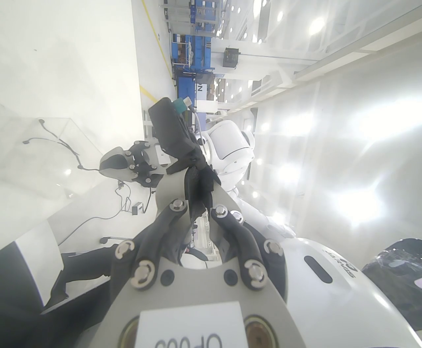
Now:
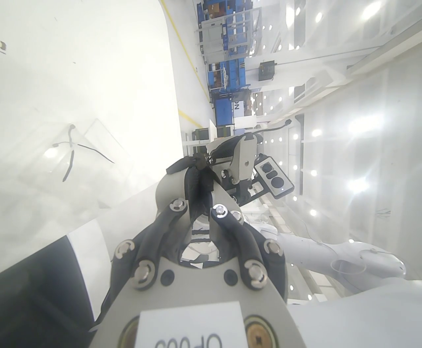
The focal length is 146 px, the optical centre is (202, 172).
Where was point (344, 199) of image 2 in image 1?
[277, 184]
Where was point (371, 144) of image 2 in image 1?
[300, 142]
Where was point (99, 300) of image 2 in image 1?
[49, 285]
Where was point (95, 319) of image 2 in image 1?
[44, 304]
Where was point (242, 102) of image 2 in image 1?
[205, 85]
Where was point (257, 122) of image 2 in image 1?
[218, 109]
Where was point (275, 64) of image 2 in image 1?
[239, 53]
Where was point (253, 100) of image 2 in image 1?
[216, 84]
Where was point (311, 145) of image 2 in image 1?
[260, 137]
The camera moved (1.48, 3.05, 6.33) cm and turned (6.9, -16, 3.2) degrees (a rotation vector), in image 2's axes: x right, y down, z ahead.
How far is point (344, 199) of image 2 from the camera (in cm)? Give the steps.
Same point in image 1: (277, 184)
Lens distortion: small
Without the rotation = (277, 184) rotated by (-6.9, 16, -3.2) degrees = (343, 200)
Parallax in x = 343 - 344 = -1 px, too small to triangulate
Depth: about 411.8 cm
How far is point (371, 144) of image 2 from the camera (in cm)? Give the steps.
Same point in image 1: (300, 142)
Lens distortion: small
Without the rotation = (300, 142) rotated by (-6.9, 16, -3.2) degrees = (369, 146)
Parallax in x = 369 - 371 = -2 px, too small to triangulate
Depth: about 356.0 cm
